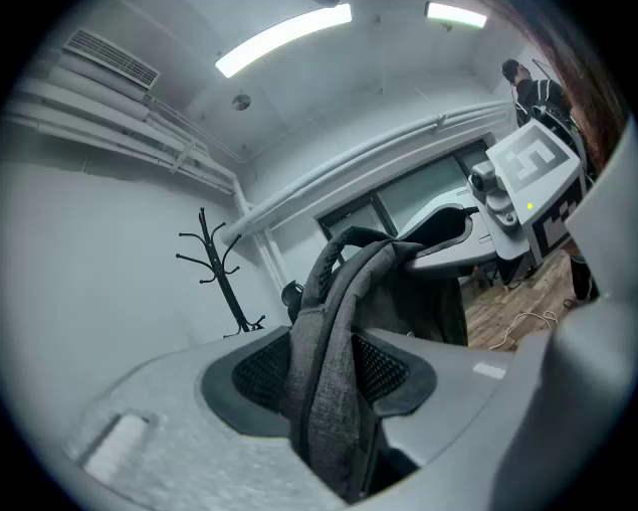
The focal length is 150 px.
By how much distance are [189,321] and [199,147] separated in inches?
73.09

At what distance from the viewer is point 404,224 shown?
2134 mm

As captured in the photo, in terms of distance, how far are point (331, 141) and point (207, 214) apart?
6.593ft

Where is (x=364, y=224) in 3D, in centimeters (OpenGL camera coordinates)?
(71.1, 48.2, -230.1)

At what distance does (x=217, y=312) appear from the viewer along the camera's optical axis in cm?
132.0

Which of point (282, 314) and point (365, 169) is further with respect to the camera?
point (282, 314)

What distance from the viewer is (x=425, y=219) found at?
157 millimetres

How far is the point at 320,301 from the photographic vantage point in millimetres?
100

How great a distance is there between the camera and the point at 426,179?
202.9 centimetres

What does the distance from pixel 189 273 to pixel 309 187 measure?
1.593 metres

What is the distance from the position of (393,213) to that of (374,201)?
0.351m

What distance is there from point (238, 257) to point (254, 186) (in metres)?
1.105

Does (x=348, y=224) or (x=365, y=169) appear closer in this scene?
(x=365, y=169)

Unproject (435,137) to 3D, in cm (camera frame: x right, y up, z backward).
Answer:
(184.2, 185.2, -165.7)

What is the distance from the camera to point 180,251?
3.855 feet

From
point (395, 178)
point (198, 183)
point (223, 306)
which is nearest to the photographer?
point (223, 306)

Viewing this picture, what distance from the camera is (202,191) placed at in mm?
1749

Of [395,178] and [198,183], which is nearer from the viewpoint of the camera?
[198,183]

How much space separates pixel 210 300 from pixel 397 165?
2868mm

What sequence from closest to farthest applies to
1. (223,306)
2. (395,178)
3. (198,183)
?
(223,306), (198,183), (395,178)

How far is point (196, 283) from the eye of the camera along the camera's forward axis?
123.7 cm

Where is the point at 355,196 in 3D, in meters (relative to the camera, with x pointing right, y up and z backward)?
(0.543, 0.882, -2.148)

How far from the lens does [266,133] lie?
1.952m
